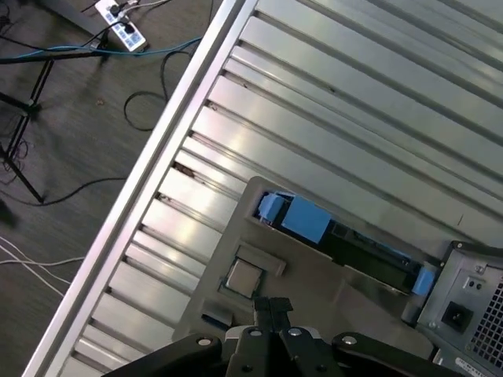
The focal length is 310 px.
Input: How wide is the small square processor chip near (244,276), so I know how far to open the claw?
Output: About 0.034 meters
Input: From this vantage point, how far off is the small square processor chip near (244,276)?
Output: About 0.333 meters
